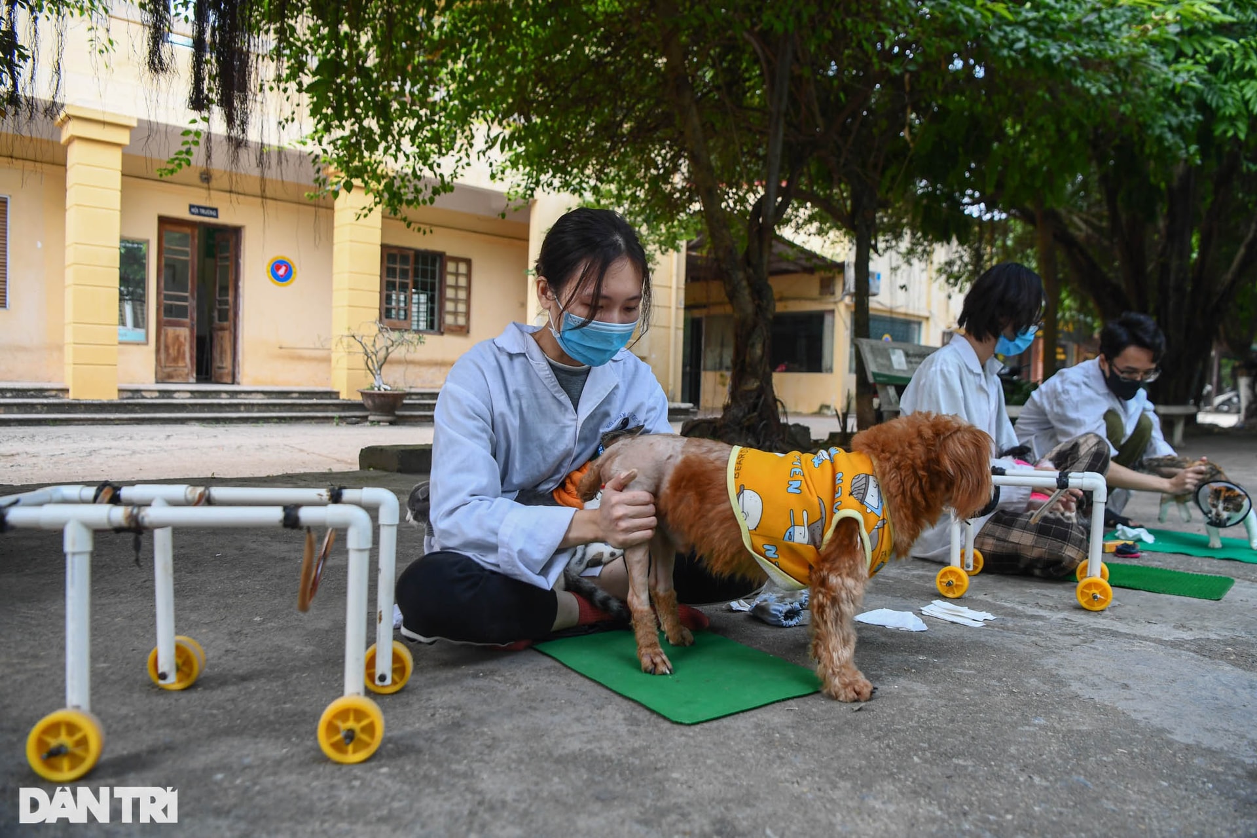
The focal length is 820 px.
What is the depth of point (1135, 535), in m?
4.859
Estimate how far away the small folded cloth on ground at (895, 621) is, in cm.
303.5
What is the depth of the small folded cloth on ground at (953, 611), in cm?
316.4
